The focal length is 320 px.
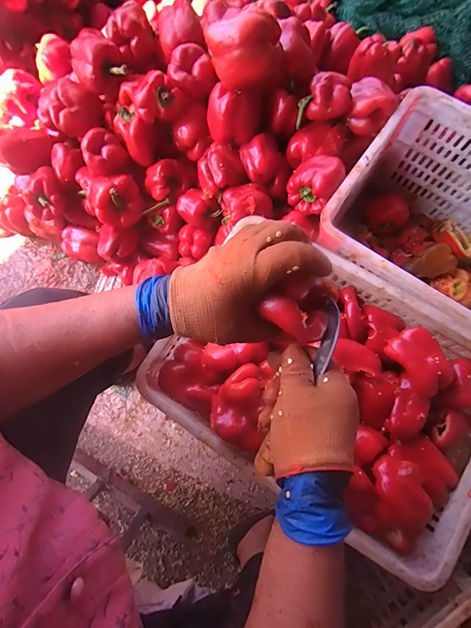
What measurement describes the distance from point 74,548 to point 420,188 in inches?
35.49

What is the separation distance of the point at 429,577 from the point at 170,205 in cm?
76.5

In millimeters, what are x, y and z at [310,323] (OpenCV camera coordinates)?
(66, 8, 282)

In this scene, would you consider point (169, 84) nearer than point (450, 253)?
Yes

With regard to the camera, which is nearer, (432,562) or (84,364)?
(84,364)

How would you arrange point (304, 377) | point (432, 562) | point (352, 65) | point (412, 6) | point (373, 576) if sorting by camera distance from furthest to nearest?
point (412, 6)
point (352, 65)
point (373, 576)
point (432, 562)
point (304, 377)

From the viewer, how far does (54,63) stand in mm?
758

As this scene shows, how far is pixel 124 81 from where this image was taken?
658 millimetres

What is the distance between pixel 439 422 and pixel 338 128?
55.2cm

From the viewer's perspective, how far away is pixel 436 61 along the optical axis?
0.835m

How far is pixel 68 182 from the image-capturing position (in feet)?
2.423

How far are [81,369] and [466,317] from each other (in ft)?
1.773

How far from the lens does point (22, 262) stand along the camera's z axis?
864 mm

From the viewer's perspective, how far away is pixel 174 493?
2.380 ft

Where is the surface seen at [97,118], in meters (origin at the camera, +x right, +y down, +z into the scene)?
(-0.296, -0.420, 0.692)

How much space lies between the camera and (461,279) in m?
0.734

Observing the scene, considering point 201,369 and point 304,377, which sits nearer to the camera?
point 304,377

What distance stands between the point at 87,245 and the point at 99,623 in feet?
2.429

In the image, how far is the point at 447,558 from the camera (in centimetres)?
42.8

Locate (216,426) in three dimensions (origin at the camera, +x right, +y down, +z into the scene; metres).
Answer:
(-0.028, 0.163, 0.466)

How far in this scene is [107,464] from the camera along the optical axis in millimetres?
745

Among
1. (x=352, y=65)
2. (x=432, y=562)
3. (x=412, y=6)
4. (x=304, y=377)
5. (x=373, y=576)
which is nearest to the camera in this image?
(x=304, y=377)

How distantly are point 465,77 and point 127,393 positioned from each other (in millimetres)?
1193
